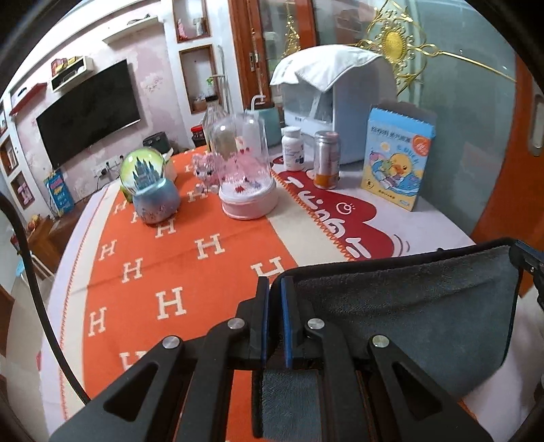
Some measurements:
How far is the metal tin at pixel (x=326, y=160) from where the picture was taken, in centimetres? 37.4 centimetres
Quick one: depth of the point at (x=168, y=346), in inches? 2.4 inches
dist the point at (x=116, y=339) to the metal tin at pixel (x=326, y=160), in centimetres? 46.7 centimetres
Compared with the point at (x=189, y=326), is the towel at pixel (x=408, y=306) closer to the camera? Yes
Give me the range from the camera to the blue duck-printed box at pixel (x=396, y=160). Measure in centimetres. 31.5 centimetres
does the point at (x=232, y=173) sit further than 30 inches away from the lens No
